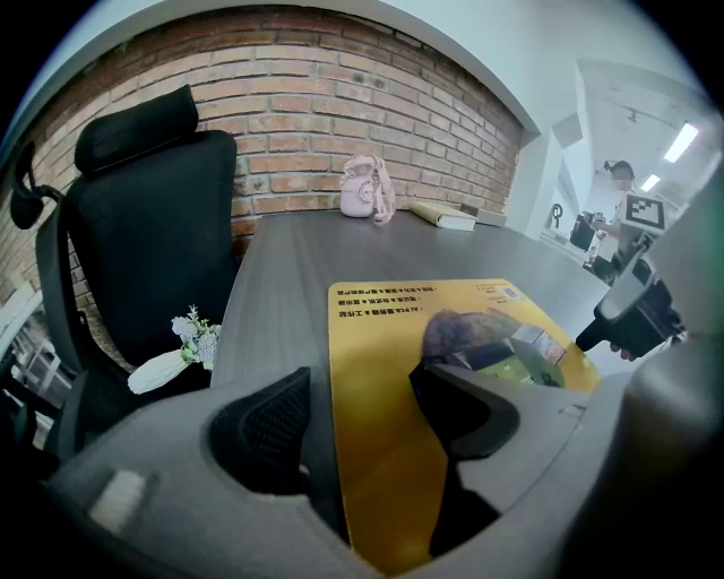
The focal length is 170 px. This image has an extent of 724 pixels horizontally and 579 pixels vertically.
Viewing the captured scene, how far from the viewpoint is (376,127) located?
0.432 metres

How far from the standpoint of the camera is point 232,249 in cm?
36.9

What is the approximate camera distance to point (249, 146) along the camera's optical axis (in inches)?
13.11

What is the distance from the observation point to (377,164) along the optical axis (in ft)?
1.185

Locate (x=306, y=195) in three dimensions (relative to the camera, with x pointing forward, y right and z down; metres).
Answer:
(0.478, -0.182, -0.283)

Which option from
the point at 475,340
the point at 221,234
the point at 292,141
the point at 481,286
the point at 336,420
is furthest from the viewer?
the point at 292,141

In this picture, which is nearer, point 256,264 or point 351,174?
point 256,264

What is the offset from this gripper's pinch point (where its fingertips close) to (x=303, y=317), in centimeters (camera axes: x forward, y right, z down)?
(4.1, -6.4, -2.5)

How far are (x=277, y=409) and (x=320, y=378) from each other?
5.4cm

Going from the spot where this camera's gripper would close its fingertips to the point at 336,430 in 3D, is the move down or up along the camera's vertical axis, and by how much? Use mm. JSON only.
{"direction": "down", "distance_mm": 30}

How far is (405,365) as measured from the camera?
11.9cm

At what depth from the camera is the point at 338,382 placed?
0.105m

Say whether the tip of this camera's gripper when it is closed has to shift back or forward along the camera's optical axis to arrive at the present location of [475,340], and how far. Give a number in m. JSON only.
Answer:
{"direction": "forward", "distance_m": 0.030}

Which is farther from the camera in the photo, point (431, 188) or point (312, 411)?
point (431, 188)

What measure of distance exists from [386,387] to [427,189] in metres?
0.755

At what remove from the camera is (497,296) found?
202mm

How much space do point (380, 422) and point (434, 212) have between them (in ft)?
1.821

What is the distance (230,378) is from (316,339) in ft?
0.235

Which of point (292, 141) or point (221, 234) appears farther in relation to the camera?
point (292, 141)

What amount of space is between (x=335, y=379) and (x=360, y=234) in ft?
0.975

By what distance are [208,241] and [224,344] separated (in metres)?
0.355

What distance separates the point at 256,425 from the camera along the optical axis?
0.042 m

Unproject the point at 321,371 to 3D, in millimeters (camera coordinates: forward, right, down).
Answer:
(111, -30, 60)

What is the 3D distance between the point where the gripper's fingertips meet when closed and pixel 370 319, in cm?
5.1

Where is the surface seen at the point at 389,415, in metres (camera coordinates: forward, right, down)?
(0.090, 0.015, 0.080)

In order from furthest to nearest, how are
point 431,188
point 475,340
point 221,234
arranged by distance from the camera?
point 431,188 → point 221,234 → point 475,340

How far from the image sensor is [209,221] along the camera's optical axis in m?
0.305
